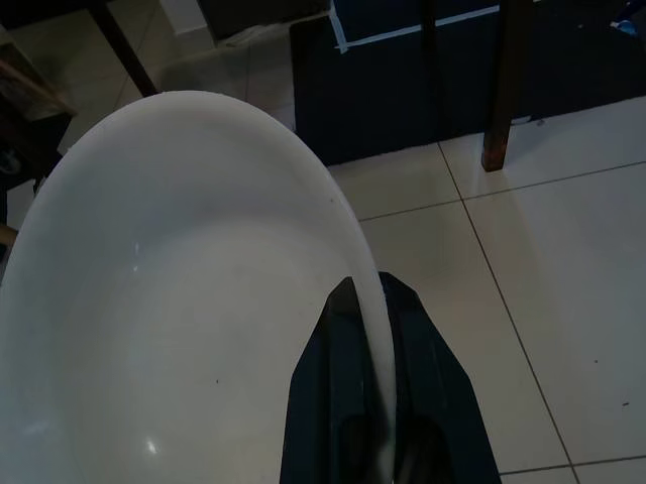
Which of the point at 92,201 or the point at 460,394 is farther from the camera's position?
the point at 92,201

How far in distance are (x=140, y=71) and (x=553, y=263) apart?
1.282 metres

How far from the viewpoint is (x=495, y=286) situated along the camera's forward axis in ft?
2.638

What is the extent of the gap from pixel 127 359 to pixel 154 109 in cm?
7.9

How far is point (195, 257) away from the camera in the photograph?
13.1 cm

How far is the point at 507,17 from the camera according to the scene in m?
0.716

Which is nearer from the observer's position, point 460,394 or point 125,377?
point 460,394

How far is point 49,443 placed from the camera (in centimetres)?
12.1

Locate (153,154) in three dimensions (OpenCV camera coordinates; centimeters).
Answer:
(-4.9, -2.3, 11.6)

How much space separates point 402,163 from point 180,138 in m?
0.980

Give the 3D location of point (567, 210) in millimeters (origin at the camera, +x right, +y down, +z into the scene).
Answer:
(509, -52, 867)

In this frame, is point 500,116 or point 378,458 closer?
point 378,458

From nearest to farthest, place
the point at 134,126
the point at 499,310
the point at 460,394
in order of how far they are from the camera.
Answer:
the point at 460,394
the point at 134,126
the point at 499,310

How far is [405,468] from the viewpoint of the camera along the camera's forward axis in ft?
0.223

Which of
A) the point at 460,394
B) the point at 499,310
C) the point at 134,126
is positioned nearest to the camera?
the point at 460,394

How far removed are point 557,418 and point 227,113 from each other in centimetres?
74.8

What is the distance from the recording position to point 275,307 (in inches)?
4.65

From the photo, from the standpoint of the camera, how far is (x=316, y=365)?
0.071 metres

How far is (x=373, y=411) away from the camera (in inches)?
2.71

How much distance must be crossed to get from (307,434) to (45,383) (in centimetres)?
10.7

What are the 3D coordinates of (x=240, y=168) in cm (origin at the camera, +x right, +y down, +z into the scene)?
(-2.3, -1.7, 10.9)

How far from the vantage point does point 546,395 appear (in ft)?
2.208

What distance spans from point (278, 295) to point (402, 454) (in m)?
0.060
